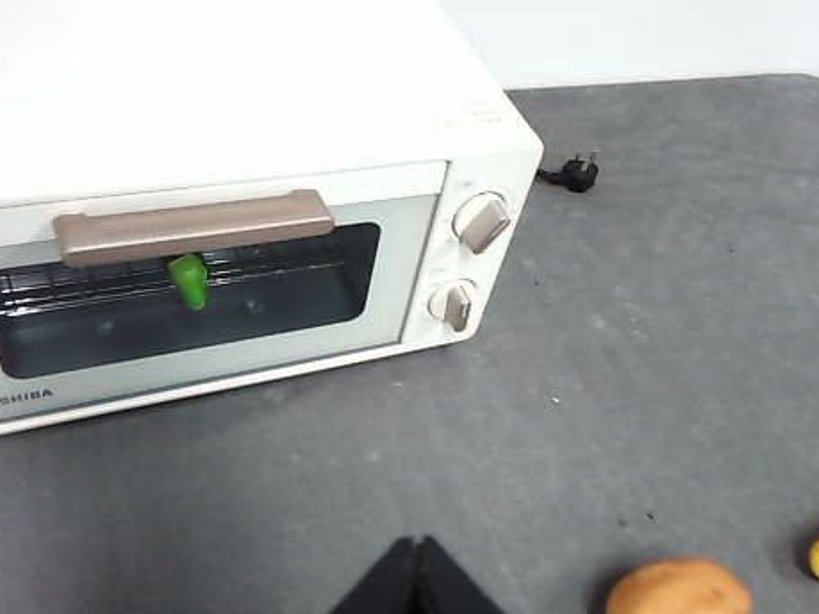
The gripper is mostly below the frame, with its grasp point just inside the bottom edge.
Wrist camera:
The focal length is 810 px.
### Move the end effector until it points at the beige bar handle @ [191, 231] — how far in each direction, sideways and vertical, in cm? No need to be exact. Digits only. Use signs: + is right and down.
[-11, -1]

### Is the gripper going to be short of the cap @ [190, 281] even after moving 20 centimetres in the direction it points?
Yes

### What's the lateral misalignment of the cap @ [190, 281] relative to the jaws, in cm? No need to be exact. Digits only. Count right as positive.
-13

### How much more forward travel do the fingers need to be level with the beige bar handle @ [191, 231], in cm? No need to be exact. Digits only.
30

